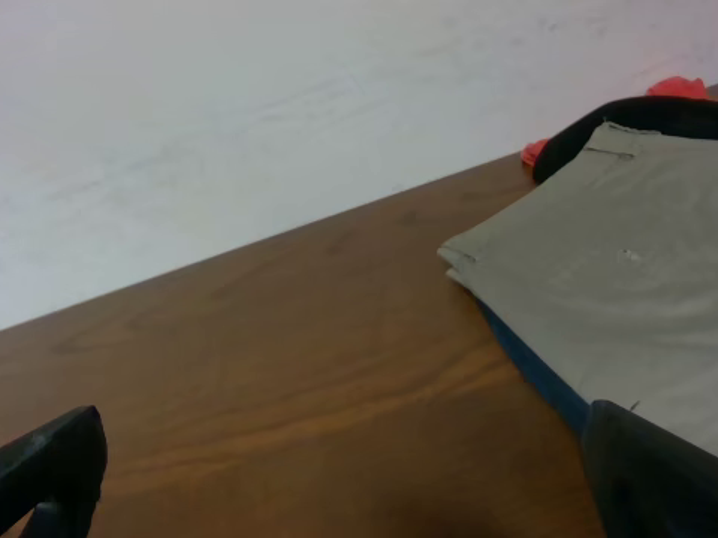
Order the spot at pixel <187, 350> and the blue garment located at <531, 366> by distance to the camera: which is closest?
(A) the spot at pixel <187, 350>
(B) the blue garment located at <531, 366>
(B) the blue garment located at <531, 366>

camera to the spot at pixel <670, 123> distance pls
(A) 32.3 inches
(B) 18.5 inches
(B) 18.5 inches

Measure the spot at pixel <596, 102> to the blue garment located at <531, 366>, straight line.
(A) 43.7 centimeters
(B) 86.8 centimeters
(A) 43.7 centimeters

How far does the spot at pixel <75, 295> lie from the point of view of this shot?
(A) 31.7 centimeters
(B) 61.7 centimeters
(B) 61.7 centimeters

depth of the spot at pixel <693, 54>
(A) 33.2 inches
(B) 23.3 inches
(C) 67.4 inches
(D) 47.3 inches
(B) 23.3 inches

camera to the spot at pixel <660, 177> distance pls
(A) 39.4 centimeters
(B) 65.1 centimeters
(A) 39.4 centimeters

